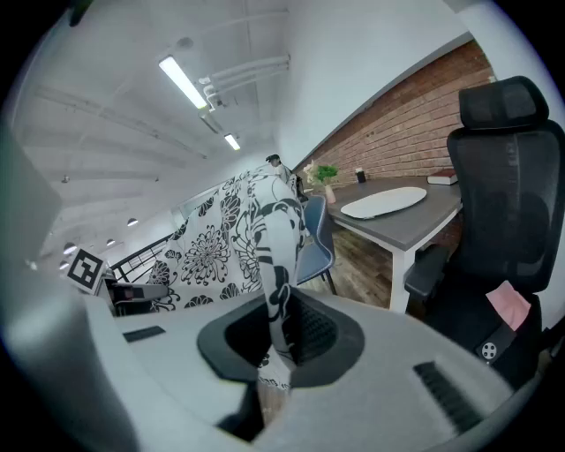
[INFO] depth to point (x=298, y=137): 241.4 cm
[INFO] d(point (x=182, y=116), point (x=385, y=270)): 458.5 cm
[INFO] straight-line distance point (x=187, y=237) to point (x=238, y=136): 440.3 cm
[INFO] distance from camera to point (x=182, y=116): 218.1 cm
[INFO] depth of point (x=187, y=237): 23.4 cm
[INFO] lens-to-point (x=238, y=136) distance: 354.3 cm
